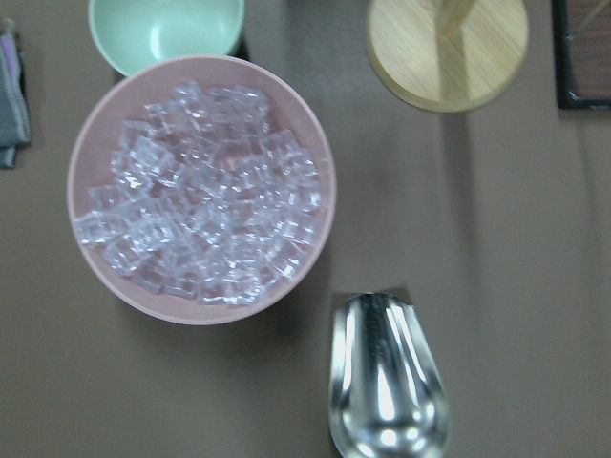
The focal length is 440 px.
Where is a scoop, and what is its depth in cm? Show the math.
Location: (389, 409)
Endpoints: (330, 375), (438, 375)
Span in the image = 438 - 330 = 108 px
Actual span ≈ 9.3 cm
Distance = focal length · actual span / span in the image = 440 · 9.3 / 108 = 37.9 cm
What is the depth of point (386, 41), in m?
0.419
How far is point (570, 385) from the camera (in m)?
0.396
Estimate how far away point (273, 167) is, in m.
0.370
